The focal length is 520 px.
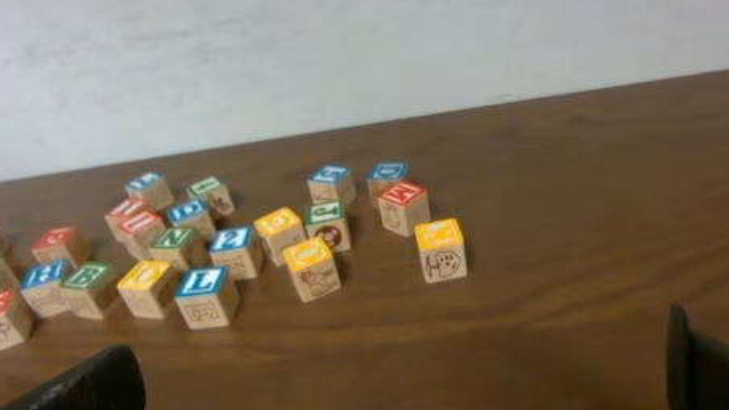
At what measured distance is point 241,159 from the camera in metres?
0.605

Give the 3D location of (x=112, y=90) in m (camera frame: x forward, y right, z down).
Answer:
(0.617, -0.291, -0.133)

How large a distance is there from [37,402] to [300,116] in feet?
1.860

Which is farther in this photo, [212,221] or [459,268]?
[212,221]

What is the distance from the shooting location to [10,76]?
61.4cm

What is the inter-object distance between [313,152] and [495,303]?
31.4 centimetres

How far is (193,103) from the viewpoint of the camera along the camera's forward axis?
0.621 metres

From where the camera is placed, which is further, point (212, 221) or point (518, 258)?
point (212, 221)

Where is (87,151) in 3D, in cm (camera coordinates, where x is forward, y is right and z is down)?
(66.1, -34.3, -6.7)

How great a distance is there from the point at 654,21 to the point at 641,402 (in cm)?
46.2

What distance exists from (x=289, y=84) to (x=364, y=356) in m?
0.378

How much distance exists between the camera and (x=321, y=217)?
404mm

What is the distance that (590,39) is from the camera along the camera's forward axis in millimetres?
564

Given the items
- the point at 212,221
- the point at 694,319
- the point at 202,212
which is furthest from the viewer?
the point at 212,221

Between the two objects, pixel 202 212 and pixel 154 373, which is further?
pixel 202 212

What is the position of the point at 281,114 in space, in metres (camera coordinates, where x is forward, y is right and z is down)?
(0.625, -0.098, -0.108)

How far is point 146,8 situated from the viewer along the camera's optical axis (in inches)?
22.28

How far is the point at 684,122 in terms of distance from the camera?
48.4 centimetres

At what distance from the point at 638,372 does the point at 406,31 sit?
0.422 metres

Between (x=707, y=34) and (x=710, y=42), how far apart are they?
0.035ft

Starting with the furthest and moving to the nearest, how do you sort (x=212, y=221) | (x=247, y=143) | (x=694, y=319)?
(x=247, y=143) → (x=212, y=221) → (x=694, y=319)

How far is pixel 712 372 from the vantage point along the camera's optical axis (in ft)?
0.260

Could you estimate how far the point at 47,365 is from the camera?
370 mm
